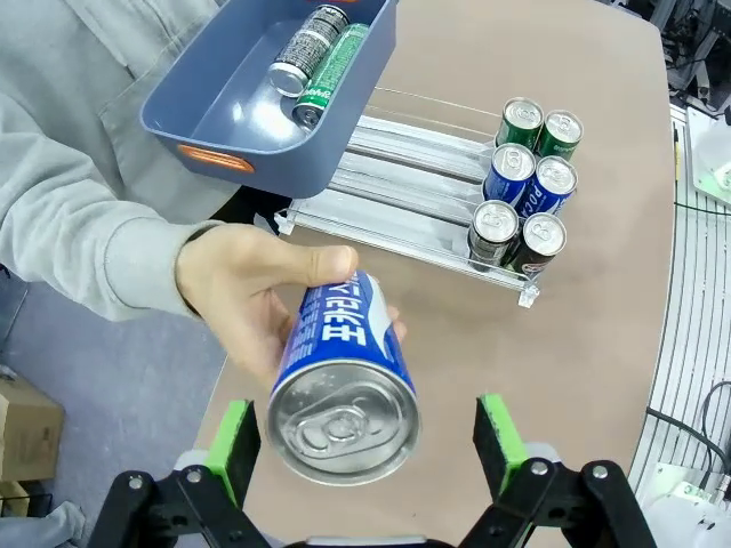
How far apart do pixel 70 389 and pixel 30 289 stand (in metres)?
0.677

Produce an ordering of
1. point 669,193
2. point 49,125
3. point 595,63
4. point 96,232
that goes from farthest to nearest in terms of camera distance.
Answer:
point 595,63, point 669,193, point 49,125, point 96,232

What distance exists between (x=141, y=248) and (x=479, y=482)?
0.472 m

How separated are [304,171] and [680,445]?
77.0 centimetres

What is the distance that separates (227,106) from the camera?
424 mm

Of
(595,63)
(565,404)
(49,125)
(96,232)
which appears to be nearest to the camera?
(96,232)

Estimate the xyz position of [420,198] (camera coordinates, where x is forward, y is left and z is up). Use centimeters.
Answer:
(59.2, -7.9, 11.7)

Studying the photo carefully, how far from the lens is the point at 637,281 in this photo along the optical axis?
522 mm

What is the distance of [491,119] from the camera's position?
62.4 centimetres

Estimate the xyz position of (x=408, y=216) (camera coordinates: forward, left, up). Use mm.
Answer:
(585, -59, 88)

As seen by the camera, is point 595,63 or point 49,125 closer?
point 49,125

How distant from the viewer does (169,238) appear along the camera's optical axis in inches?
9.76

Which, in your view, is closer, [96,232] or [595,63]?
[96,232]

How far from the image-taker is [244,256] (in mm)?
226

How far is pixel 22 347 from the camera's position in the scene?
1603mm

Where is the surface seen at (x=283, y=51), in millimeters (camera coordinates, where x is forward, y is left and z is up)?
(377, 86, 235)

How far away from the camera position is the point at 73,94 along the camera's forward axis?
1.076ft

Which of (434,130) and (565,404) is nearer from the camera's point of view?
(565,404)

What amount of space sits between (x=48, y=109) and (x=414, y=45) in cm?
62.7

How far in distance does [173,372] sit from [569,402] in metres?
1.446

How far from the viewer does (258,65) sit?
0.441m

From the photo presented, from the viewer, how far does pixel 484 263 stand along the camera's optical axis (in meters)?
0.510

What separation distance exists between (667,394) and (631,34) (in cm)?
75.5
